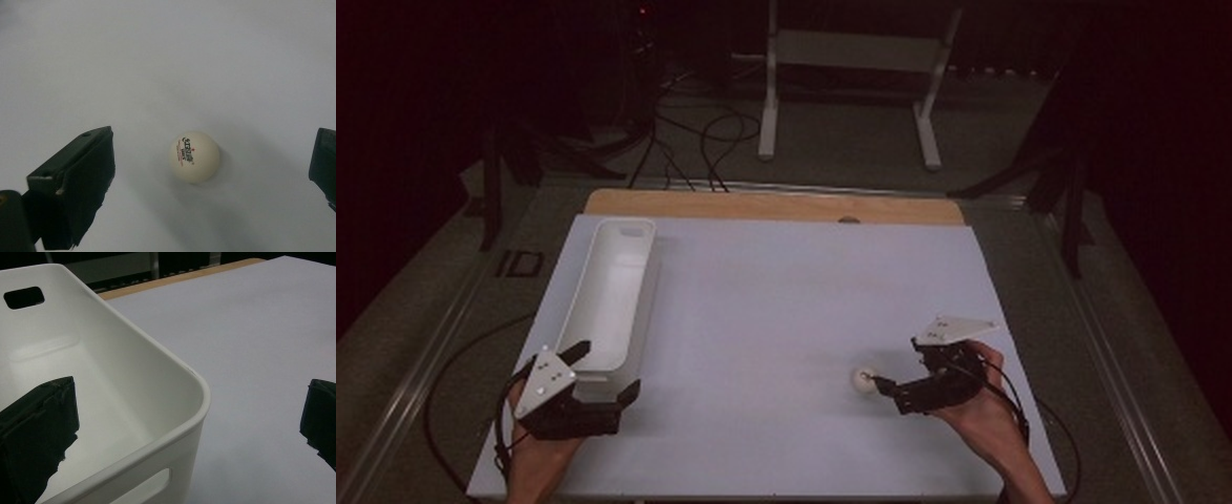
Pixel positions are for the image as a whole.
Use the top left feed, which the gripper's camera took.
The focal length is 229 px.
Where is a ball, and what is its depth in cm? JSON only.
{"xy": [194, 157], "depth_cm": 16.0}
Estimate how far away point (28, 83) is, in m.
0.243
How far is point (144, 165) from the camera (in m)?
0.199
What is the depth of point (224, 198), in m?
0.185
